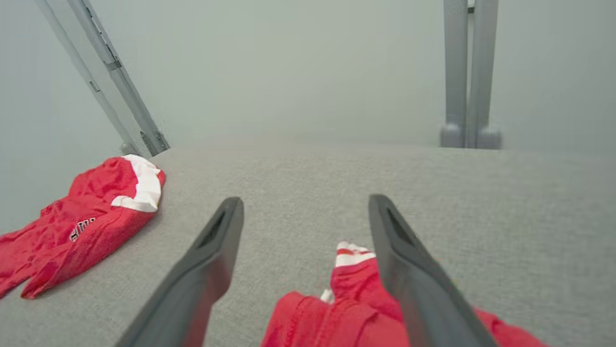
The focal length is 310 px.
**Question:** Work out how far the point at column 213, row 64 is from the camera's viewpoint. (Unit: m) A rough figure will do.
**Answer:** 0.85m

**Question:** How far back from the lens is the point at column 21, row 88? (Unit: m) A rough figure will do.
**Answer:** 0.81m

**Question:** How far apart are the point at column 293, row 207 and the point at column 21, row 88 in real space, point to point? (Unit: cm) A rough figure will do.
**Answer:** 95cm

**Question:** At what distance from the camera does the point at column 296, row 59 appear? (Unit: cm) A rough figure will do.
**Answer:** 73cm

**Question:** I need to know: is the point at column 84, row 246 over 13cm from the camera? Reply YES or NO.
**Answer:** YES

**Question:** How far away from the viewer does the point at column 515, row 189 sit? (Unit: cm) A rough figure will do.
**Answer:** 28cm

